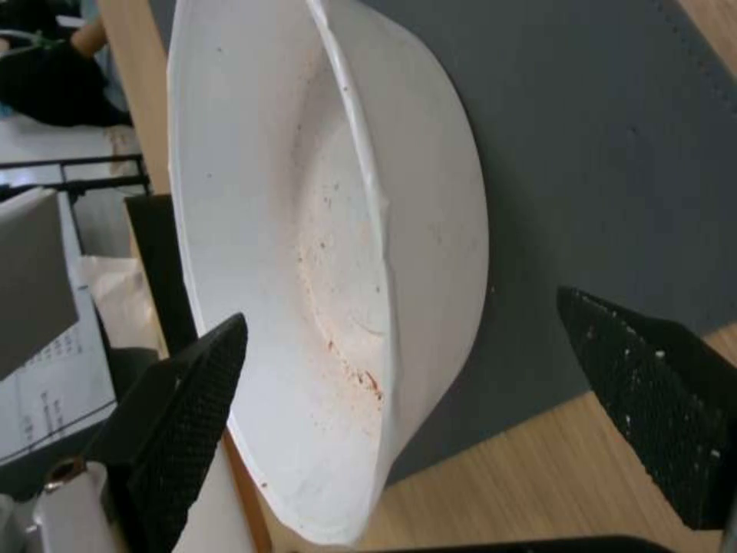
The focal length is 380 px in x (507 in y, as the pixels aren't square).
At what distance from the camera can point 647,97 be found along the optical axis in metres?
0.15

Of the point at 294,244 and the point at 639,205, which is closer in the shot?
the point at 639,205

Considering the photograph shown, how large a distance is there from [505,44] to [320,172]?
0.14 meters

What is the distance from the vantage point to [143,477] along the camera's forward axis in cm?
5.0

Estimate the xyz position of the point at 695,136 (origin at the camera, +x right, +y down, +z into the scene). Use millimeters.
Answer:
(130, -41, 146)

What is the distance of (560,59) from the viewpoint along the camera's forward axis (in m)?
0.18

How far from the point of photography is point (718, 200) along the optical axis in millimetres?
145

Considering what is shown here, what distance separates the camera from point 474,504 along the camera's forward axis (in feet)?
0.85

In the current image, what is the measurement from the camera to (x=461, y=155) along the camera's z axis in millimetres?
142

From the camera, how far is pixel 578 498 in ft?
0.69

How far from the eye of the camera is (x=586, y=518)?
0.21 metres

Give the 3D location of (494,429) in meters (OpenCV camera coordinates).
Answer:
(0.081, 0.074, 0.237)

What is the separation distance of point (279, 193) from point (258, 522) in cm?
53.1

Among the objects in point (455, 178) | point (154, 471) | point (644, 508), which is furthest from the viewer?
point (644, 508)

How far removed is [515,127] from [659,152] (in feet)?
0.21

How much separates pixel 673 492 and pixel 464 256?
0.09 meters

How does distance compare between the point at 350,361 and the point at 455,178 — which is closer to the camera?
the point at 455,178

